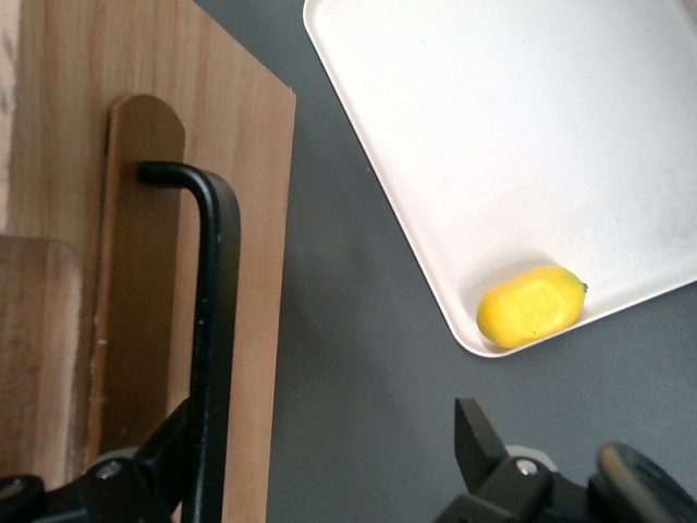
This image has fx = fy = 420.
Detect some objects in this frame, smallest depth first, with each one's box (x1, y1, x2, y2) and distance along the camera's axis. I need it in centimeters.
wooden cabinet: [0, 0, 295, 522]; 11.6 cm
yellow lemon: [477, 266, 587, 349]; 30.7 cm
white tray: [304, 0, 697, 356]; 35.3 cm

